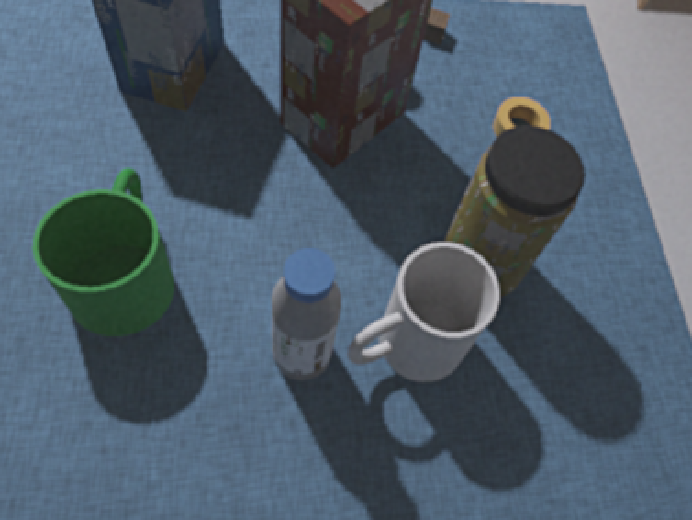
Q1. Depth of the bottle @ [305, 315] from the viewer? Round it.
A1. Approximately 0.42 m.

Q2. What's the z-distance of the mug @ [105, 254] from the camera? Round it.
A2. Approximately 0.55 m.

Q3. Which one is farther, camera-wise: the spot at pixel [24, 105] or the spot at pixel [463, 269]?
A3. The spot at pixel [24, 105].

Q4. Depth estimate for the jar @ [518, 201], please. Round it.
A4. Approximately 0.43 m.

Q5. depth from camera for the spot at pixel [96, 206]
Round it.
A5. Approximately 0.50 m.

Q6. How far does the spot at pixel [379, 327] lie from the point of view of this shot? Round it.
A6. Approximately 0.45 m.

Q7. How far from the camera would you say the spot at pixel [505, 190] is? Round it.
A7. Approximately 0.43 m.

